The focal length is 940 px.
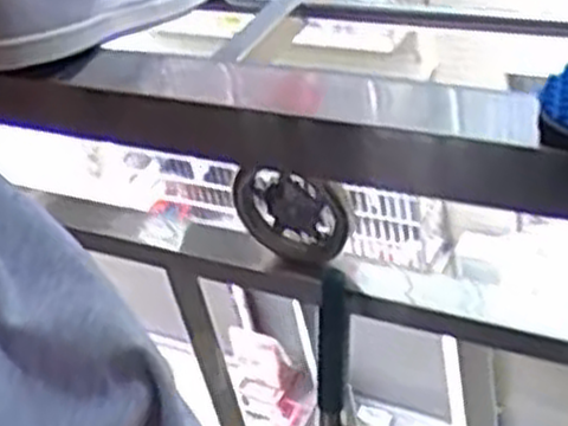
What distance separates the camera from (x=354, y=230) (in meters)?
0.651

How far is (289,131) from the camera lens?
594 millimetres

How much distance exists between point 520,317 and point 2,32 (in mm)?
411

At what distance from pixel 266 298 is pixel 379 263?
0.091 metres

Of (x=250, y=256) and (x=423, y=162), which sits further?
(x=250, y=256)

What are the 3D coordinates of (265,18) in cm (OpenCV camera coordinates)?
(-1.5, -15.8, 76.0)

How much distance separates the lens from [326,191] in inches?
25.18

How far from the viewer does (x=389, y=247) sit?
0.656 meters

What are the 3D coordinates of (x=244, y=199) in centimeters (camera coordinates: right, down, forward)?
(-2.9, -1.0, 68.5)

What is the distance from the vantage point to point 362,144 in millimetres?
574

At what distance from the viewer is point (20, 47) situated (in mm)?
671

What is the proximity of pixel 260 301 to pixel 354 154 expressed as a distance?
167 millimetres

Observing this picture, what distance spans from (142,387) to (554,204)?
34.1 centimetres

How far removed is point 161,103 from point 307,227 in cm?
13.5

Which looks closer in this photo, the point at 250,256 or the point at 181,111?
the point at 181,111

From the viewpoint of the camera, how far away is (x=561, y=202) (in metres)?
0.532

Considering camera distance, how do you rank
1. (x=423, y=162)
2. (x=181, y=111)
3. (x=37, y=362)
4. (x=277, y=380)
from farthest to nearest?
(x=277, y=380), (x=181, y=111), (x=423, y=162), (x=37, y=362)

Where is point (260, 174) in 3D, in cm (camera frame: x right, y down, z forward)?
(-1.6, -2.7, 65.8)

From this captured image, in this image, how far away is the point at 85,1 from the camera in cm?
69.0

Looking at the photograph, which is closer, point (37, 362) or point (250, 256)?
point (37, 362)

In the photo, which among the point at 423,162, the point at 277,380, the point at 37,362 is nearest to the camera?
the point at 37,362

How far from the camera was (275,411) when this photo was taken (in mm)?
701

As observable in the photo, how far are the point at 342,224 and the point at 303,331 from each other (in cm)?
9.2
